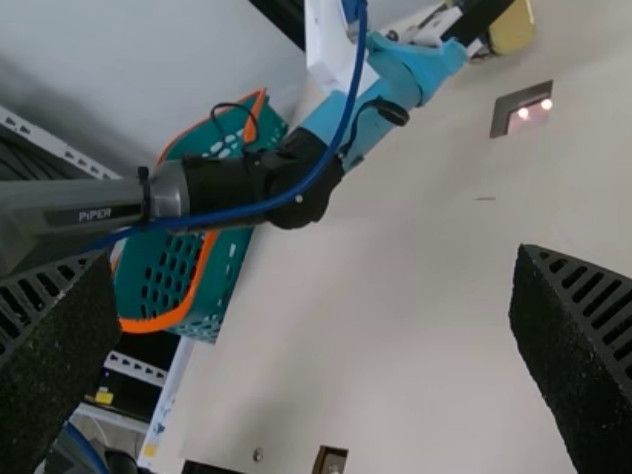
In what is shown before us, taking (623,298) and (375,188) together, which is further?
(375,188)

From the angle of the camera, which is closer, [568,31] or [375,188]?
[568,31]

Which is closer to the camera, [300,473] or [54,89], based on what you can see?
[300,473]

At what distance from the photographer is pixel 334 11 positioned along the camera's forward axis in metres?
0.471

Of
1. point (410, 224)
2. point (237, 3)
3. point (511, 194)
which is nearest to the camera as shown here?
point (511, 194)

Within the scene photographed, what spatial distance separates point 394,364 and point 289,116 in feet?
1.871

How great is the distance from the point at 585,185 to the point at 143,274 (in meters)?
0.709

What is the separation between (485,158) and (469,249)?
0.100 m

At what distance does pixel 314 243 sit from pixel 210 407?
234 mm

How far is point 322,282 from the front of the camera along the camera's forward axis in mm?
677

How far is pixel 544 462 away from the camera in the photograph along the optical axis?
400mm

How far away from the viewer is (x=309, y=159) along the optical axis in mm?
484

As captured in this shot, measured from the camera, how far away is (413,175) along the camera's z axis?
2.130 feet

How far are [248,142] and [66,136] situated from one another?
849 mm

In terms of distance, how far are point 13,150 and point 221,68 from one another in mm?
551

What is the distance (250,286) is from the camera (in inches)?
30.80

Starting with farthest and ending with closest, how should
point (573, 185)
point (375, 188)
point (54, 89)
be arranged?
point (54, 89)
point (375, 188)
point (573, 185)

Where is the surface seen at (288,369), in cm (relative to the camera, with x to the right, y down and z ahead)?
(-2.9, 14.3, 64.7)

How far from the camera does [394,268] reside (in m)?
0.602

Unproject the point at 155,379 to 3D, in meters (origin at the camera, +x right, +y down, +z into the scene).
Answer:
(-0.383, 0.343, 1.442)

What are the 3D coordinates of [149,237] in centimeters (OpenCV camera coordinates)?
(-27.2, 0.2, 100.3)

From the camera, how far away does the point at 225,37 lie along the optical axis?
1.034 meters

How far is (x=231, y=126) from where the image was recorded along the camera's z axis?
1018mm
